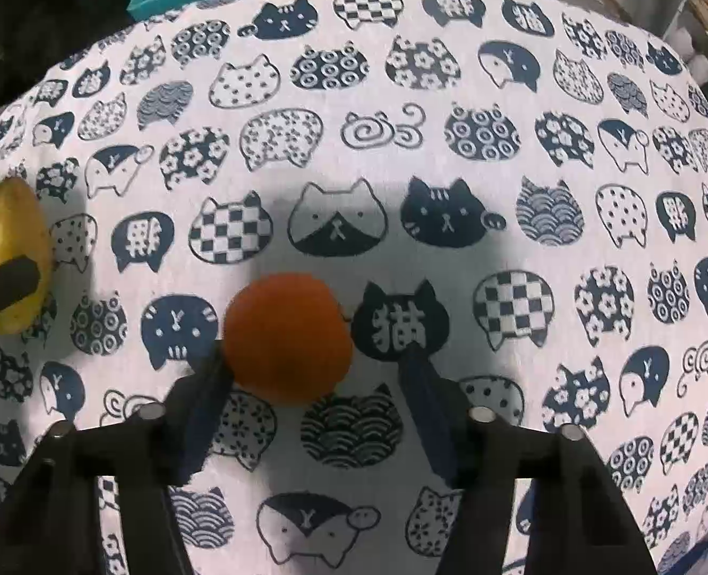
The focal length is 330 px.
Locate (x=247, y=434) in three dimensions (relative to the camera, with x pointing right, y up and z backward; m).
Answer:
(-0.043, -0.063, -0.125)

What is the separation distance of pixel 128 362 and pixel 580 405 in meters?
0.218

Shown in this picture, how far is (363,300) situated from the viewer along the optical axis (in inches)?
5.40

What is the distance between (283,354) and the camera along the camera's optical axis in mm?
93

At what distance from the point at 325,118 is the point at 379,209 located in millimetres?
57

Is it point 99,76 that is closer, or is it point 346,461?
point 346,461

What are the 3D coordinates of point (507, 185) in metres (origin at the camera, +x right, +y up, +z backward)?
(0.075, 0.047, -0.142)

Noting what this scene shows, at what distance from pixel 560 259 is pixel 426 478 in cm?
11.3

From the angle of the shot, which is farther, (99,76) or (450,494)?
(99,76)

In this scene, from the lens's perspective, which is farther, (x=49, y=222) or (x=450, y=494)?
(x=49, y=222)

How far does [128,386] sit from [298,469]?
0.306ft

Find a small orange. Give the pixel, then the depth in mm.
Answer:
(286, 332), 92 mm

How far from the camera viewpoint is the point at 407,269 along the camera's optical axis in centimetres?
13.9

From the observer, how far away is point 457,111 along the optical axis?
0.148m

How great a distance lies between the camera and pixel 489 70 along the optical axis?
0.488 ft

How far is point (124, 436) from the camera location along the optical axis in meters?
0.059

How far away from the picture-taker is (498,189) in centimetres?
14.2

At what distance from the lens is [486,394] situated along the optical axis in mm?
126
